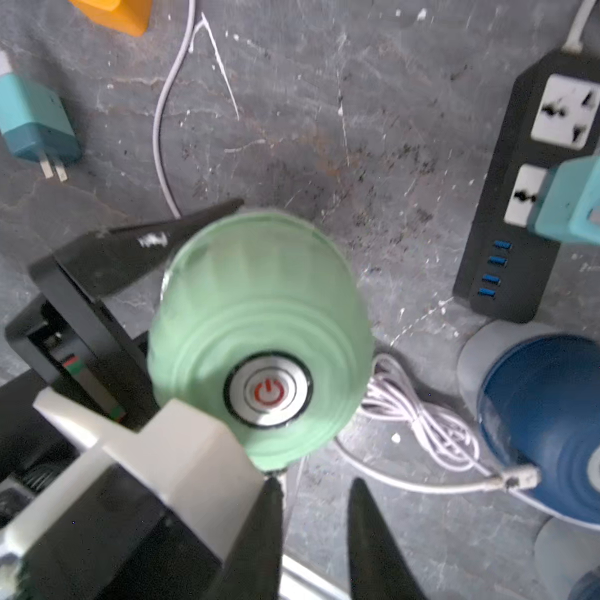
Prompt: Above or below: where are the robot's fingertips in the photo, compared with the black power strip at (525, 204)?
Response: below

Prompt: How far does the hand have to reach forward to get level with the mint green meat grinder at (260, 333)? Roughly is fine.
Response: 2 centimetres

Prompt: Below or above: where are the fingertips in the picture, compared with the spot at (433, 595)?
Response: above

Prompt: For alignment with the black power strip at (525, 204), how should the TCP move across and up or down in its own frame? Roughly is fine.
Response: right by 13 centimetres, then up by 4 centimetres

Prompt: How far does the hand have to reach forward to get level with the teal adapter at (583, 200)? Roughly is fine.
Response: 12 centimetres

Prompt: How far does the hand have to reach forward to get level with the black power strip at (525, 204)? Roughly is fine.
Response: 16 centimetres

